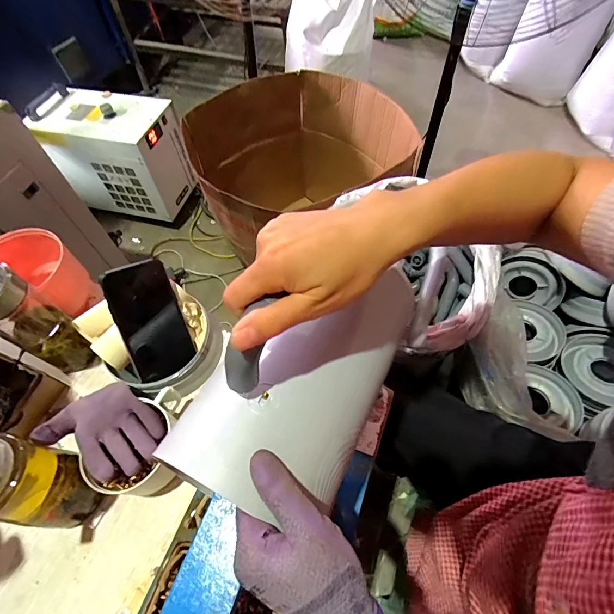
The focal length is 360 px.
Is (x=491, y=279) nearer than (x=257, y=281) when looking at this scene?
No

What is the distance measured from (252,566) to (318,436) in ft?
0.320

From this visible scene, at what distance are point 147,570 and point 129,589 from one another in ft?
0.081

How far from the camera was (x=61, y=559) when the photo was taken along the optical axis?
17.43 inches

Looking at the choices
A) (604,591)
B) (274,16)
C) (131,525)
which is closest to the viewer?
(604,591)

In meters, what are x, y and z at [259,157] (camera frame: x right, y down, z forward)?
(-0.198, -0.631, 1.520)

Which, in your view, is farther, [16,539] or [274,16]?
[274,16]

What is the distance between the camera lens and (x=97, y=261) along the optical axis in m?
1.174

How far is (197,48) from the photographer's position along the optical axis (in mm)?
2283

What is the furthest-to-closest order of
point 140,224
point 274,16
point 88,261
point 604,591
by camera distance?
point 274,16 → point 140,224 → point 88,261 → point 604,591

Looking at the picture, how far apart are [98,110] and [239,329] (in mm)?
1547

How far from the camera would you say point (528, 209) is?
29.8 cm

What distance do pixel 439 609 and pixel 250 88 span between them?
1.454m

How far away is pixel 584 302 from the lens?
831 millimetres

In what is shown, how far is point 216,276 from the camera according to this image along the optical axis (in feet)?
4.925

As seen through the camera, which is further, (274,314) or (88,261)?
(88,261)

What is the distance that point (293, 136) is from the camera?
144.8cm

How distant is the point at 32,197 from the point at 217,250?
69.2 cm

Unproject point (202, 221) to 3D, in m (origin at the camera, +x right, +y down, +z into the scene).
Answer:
(-0.489, -0.400, 1.696)

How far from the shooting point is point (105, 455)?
42.6cm

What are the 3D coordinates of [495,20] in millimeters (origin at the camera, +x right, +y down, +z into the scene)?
(526, -802, 1010)

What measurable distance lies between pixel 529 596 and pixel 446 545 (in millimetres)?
187

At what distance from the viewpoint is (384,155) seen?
1.340m
